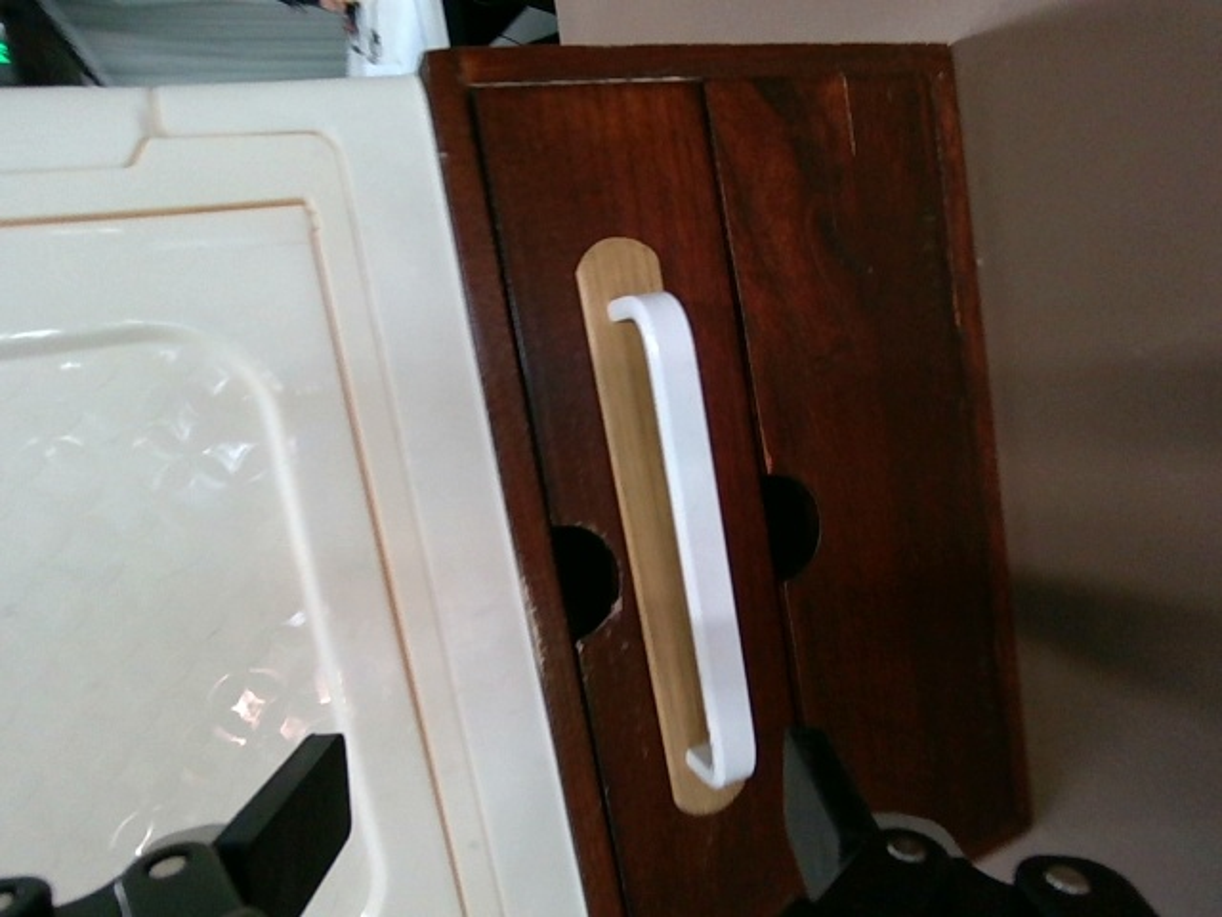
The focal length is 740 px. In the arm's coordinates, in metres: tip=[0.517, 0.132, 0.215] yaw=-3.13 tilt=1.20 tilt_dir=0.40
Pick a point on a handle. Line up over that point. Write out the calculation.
Handle: at (699, 556)
Going straight down, the gripper lands at: (1203, 494)
Offset right in the image: about -0.050 m
Offset up in the image: about -0.011 m
Image right, in the arm's axes = (cos(yaw), sin(yaw)) = (cos(-3.13), sin(-3.13)) = (-1.000, -0.012)
Image up, in the arm's axes = (-sin(yaw), cos(yaw)) = (0.012, -1.000)
Move = offset right * image right + offset up * image up = -0.050 * (-1.000, -0.012) + (-0.011) * (0.012, -1.000) = (0.050, 0.012) m
Target = tip + move = (0.517, 0.132) + (0.050, 0.012) = (0.567, 0.144) m
Length of the move = sqrt(0.050^2 + 0.012^2) = 0.051 m
Lined up already (within 0.02 m)? 0.051 >= 0.02, so no
